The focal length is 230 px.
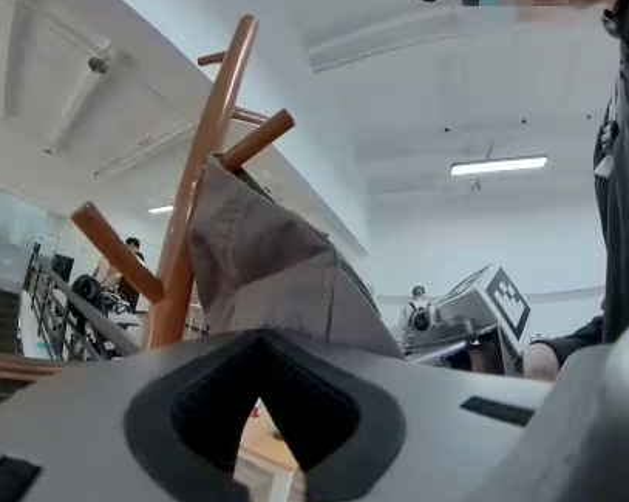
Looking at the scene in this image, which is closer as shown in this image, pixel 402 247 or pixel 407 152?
pixel 407 152

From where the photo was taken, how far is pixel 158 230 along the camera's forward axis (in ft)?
17.387

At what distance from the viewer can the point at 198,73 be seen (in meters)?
0.717

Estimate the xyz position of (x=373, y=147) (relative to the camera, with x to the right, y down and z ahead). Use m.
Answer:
(0.865, -1.419, 3.118)

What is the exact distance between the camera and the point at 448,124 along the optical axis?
2552 millimetres

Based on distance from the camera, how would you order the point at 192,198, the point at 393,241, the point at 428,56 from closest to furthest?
the point at 192,198 < the point at 428,56 < the point at 393,241

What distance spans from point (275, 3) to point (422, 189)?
3.295 meters

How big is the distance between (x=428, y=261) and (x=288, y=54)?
345.2 centimetres

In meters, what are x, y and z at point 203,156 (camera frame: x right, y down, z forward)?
(-0.099, -0.085, 0.184)

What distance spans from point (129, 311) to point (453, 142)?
4524 millimetres

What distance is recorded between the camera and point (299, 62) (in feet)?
5.350

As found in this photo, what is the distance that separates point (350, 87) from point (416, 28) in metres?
0.889

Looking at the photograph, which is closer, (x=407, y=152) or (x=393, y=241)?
(x=407, y=152)

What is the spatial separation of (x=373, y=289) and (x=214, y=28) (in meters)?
3.869

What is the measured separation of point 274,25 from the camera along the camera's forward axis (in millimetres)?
1270

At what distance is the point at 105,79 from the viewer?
1669 millimetres

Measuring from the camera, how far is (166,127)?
2.633 m

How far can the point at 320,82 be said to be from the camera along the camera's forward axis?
2.081 m

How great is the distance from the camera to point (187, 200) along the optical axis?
0.174 meters

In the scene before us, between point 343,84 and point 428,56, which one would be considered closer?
point 428,56

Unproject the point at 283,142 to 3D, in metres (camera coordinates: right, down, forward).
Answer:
(-0.175, -0.672, 1.348)

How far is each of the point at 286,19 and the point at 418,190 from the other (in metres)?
3.095

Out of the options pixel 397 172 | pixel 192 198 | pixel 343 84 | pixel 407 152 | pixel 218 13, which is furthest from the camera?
pixel 397 172
